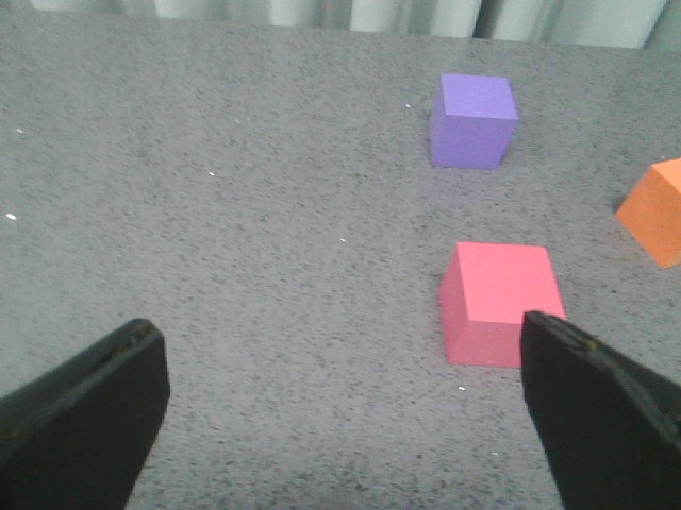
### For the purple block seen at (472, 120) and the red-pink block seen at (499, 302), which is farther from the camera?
The purple block lies farther out.

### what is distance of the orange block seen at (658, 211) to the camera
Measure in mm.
I'd estimate 412 mm.

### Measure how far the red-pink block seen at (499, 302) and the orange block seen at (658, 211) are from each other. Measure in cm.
18.5 cm

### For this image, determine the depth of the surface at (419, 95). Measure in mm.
About 550 mm from the camera.

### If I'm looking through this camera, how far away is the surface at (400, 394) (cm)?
Estimated at 34.2 cm.

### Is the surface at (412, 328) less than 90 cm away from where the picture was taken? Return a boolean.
True

